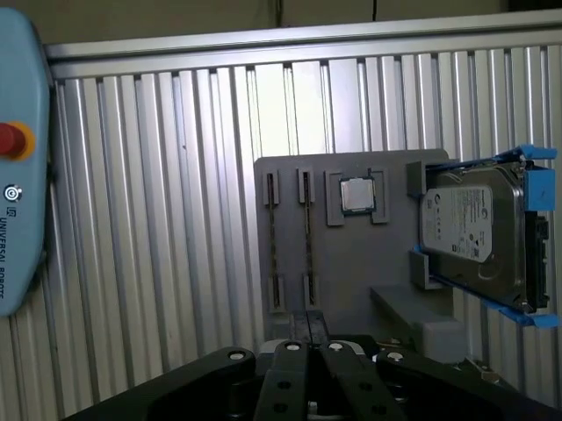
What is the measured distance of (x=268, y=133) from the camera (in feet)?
1.204

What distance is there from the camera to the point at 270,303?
1.163ft

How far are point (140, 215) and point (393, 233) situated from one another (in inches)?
10.65

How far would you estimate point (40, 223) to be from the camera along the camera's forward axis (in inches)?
13.27

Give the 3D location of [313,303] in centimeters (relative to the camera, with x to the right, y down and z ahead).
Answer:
(3.2, 9.1, 35.4)

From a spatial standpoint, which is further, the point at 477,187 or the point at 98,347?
the point at 98,347

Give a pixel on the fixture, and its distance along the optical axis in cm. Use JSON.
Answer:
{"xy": [387, 263], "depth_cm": 37.0}

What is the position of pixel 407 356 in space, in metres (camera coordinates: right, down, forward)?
(0.039, 0.044, 0.105)

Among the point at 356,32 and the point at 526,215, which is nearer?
the point at 526,215

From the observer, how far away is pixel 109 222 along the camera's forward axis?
36.7cm

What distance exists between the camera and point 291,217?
0.365 m

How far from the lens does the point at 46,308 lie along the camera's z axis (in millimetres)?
373

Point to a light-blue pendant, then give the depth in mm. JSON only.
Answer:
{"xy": [18, 158], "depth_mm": 328}

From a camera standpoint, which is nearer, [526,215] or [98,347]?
[526,215]

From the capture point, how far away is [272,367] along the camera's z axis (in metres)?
0.097

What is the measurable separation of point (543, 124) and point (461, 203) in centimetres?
18.4

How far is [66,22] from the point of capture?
0.364m

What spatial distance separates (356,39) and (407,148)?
12.9 cm

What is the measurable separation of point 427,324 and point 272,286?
164 millimetres
